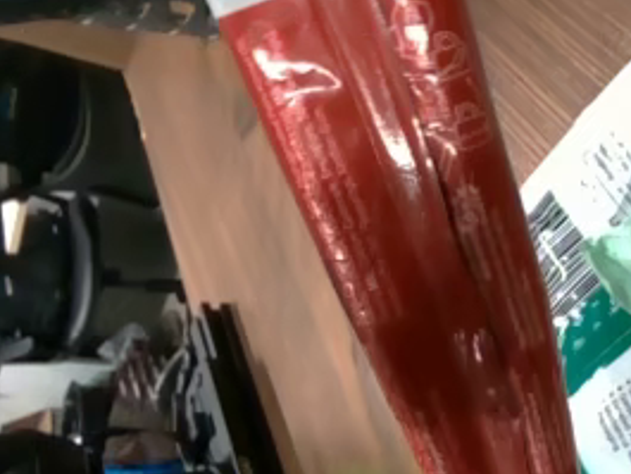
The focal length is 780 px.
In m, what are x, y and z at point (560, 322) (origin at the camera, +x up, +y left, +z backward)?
(-0.027, -0.078, -0.236)

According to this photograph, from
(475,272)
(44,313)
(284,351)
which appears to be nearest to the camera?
(475,272)

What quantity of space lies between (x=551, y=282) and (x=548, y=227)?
1.8cm

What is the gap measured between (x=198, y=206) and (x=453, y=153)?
0.53 meters

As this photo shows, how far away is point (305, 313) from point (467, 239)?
34.4 centimetres

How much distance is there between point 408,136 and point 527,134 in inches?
8.02

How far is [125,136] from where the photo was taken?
1571mm

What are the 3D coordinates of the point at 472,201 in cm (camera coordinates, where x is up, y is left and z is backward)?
(0.4, -1.9, -9.3)

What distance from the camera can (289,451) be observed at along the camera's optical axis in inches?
17.29

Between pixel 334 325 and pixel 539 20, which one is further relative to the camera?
pixel 334 325

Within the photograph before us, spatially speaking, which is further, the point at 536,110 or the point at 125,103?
the point at 125,103

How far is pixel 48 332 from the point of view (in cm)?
257.9

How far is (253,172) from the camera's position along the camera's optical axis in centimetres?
51.8

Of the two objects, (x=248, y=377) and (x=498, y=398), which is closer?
(x=498, y=398)

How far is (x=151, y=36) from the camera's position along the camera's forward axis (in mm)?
768

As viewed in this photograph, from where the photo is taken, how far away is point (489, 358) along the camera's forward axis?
3.91 inches

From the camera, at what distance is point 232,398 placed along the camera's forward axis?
0.47 metres

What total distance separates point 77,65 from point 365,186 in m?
1.51

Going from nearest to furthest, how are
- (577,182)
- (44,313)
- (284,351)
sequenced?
(577,182)
(284,351)
(44,313)

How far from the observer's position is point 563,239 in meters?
0.24

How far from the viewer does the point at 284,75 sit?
9.5 centimetres

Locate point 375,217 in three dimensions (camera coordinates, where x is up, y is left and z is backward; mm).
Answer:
(2, -8, -97)

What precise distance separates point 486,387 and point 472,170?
30mm
